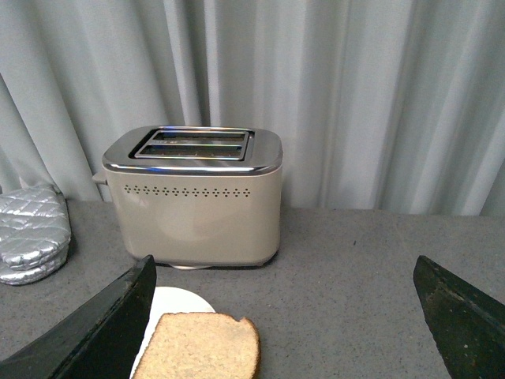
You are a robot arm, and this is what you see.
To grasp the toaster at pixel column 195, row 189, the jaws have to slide left.
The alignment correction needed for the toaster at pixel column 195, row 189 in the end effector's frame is 8.4 centimetres left and 13.2 centimetres down.
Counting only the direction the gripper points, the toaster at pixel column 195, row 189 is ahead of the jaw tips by 28.2 centimetres.
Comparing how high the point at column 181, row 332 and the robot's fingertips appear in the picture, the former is lower.
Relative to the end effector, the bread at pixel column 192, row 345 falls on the left.
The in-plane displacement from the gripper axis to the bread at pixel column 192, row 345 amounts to 7.7 centimetres left and 25.8 centimetres down.
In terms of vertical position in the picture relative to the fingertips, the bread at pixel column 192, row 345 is further down.
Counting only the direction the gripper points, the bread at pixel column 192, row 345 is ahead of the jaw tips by 14.5 centimetres.
